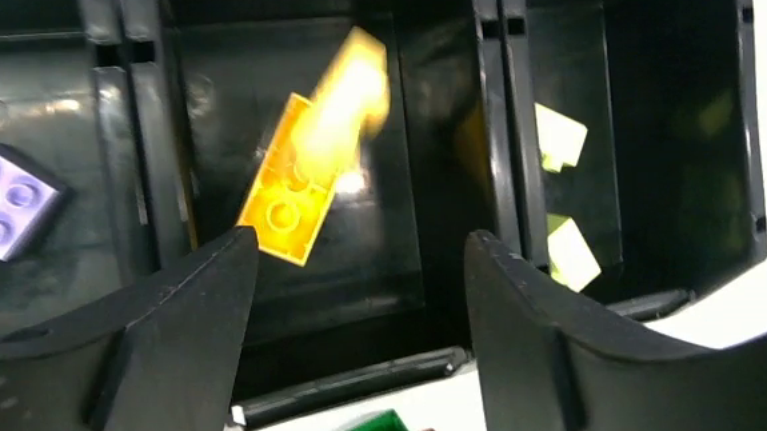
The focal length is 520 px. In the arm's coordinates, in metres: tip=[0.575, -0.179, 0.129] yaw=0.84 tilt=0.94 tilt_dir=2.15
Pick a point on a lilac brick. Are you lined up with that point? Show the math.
Lilac brick: pixel (3, 202)
Spot straight below the gripper: (308, 224)
Gap right in the picture ≈ -0.109 m
Gap up in the picture ≈ 0.010 m
Picture right, in the arm's axes = (cos(yaw), sin(yaw)) = (cos(0.84), sin(0.84)) = (0.667, 0.745)
Picture up, in the arm's axes = (-sin(yaw), cos(yaw)) = (-0.745, 0.667)
Move = gap right · picture right + gap up · picture up = -0.109 · (0.667, 0.745) + 0.010 · (-0.745, 0.667) = (-0.080, -0.075) m
New position = tip + move = (0.575, -0.179) + (-0.080, -0.075) = (0.495, -0.254) m
Length of the move = √((-0.080)² + (-0.075)²) = 0.110 m
Lined up (within 0.02 m)? 0.110 ≥ 0.02, so no
